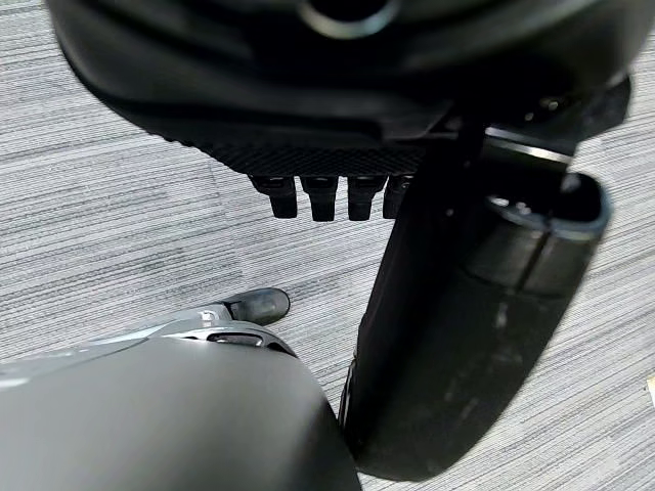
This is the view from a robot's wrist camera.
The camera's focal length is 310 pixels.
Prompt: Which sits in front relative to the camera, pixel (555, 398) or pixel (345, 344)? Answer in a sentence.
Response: That would be pixel (345, 344).

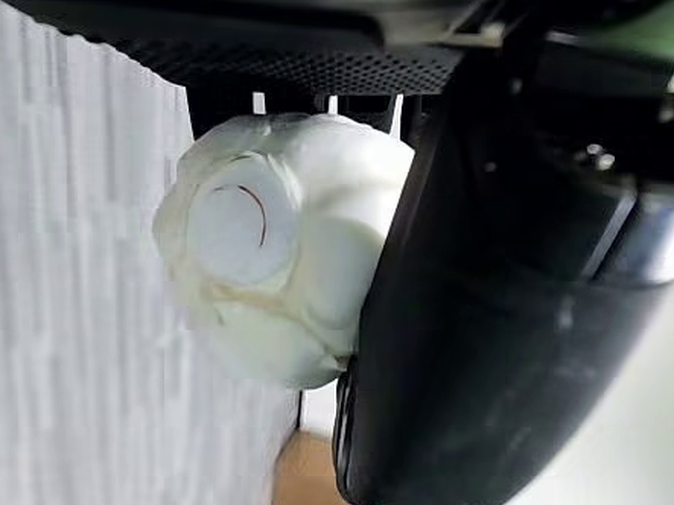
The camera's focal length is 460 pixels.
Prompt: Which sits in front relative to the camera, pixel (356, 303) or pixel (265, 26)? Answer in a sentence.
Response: That would be pixel (265, 26).

